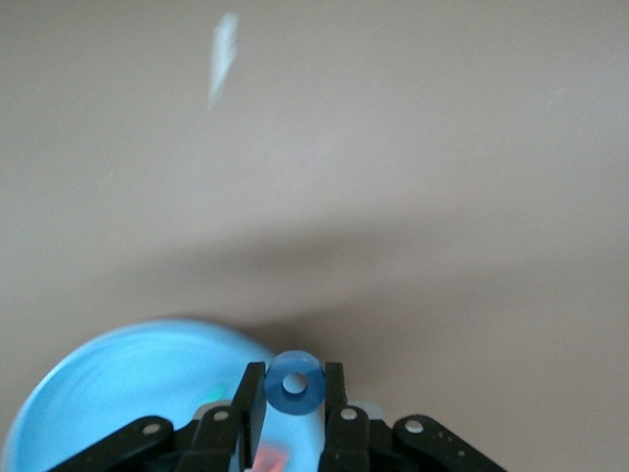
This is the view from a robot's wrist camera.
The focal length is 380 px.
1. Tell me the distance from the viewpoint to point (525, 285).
Approx. 27.6 cm
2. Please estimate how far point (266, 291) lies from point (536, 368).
Approx. 20.8 cm
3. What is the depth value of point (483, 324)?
Approx. 27.7 cm
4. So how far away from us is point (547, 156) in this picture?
Approx. 26.7 cm
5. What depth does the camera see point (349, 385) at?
Approx. 27.5 cm
